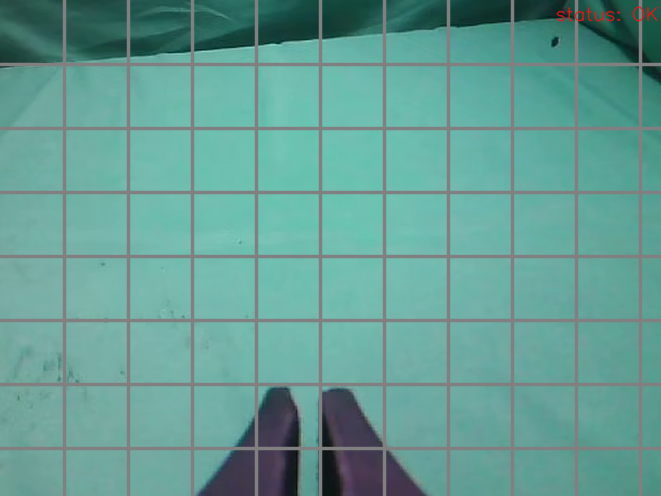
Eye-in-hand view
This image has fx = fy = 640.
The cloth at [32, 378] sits 31.3 centimetres from the camera.
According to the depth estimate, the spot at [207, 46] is 69.3 centimetres from the camera.
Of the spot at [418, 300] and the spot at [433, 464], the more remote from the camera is the spot at [418, 300].
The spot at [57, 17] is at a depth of 68.4 centimetres.
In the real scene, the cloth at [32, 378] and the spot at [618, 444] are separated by 26.7 centimetres, point to point.
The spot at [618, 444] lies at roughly 26.0 centimetres from the camera.
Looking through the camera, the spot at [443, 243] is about 37.2 centimetres away.
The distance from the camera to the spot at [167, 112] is 55.2 centimetres.
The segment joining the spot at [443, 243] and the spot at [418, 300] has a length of 5.1 centimetres.
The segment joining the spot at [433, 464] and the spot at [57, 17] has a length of 63.8 centimetres.
